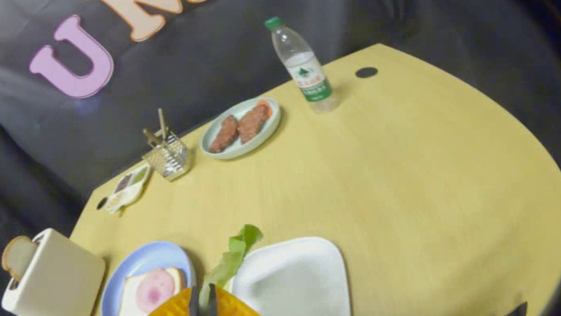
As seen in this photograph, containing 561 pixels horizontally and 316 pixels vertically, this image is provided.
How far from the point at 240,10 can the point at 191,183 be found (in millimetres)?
616

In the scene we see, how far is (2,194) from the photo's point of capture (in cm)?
56.2

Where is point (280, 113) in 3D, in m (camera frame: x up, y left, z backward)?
(0.123, -0.005, -0.626)

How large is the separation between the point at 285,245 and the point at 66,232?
100.4 centimetres

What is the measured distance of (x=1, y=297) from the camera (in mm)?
358

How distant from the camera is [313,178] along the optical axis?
0.413m

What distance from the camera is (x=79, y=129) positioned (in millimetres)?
784

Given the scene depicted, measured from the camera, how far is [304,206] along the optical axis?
378 millimetres

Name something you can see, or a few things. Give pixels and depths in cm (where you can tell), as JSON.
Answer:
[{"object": "condiment dish", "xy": [129, 189], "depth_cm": 65.8}, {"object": "wire holder", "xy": [168, 155]}, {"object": "yellow desk", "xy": [409, 196], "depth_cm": 31.2}, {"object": "clear water bottle", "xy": [304, 66]}, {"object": "white square tray", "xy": [297, 287], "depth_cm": 26.5}, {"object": "limp green lettuce leaf", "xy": [235, 253]}]

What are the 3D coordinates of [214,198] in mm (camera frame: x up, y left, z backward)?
(-87, 125, -484)

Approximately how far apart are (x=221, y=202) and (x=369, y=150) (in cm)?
27.9

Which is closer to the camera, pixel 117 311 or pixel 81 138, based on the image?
pixel 117 311

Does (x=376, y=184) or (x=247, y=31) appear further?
(x=247, y=31)

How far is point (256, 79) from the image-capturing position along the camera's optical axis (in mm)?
852

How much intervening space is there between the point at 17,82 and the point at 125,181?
27.20 inches

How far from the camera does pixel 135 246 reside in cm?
46.3

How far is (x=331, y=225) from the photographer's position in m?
0.331

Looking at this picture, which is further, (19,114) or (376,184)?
(19,114)
